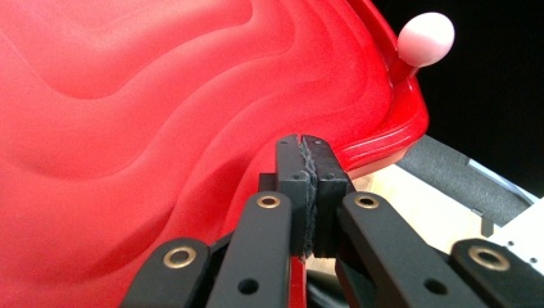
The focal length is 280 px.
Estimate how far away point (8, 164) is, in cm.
8.0
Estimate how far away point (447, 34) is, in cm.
16.3
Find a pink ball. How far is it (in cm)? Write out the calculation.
Pixel: (425, 37)
Opposite edges: (408, 22), (443, 56)
Apparent size = sqrt((443 - 408)^2 + (56 - 22)^2) = 49 px
True size ≈ 3.0 cm
Distance from the camera = focal length * true size / apparent size = 280 * 3.0 / 49 = 17.1 cm
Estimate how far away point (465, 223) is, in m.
0.516
